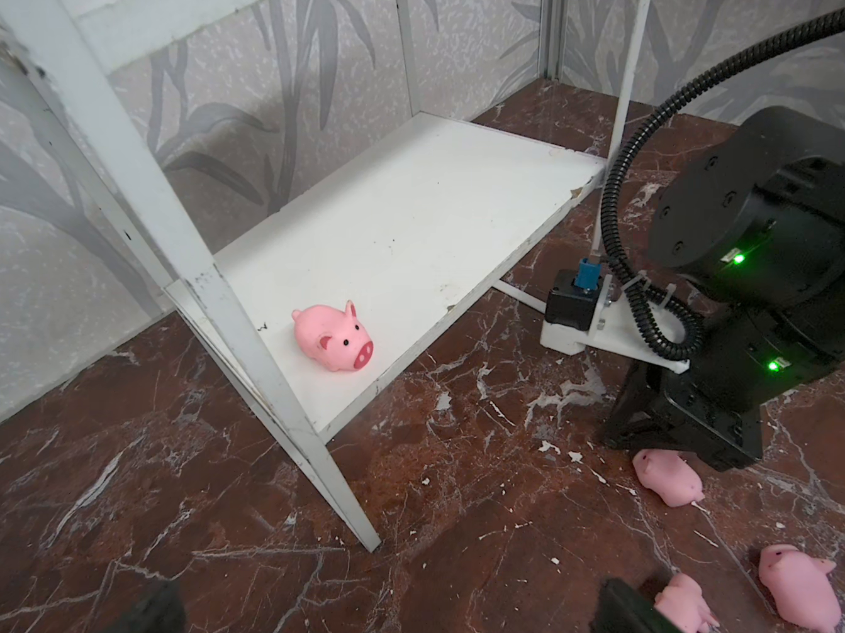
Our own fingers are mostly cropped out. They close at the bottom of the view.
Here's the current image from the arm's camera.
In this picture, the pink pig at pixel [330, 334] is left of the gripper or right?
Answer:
Left
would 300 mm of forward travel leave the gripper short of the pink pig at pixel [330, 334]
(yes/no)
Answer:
No
